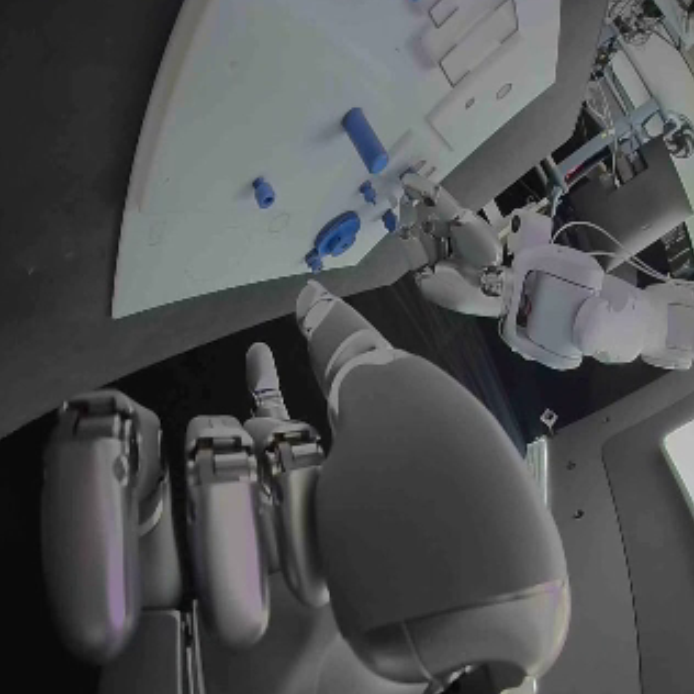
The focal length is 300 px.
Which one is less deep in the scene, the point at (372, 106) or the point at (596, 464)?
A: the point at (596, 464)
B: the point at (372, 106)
B

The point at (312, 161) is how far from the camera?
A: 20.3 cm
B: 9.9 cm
A

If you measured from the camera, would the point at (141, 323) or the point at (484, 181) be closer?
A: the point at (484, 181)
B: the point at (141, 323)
B

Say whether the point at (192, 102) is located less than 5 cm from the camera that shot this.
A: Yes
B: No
B

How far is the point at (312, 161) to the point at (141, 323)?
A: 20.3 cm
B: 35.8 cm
A

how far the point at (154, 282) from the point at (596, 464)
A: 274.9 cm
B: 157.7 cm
A

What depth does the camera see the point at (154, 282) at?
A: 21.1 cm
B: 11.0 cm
A

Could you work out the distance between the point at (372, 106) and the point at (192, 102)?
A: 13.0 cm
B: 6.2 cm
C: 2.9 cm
A

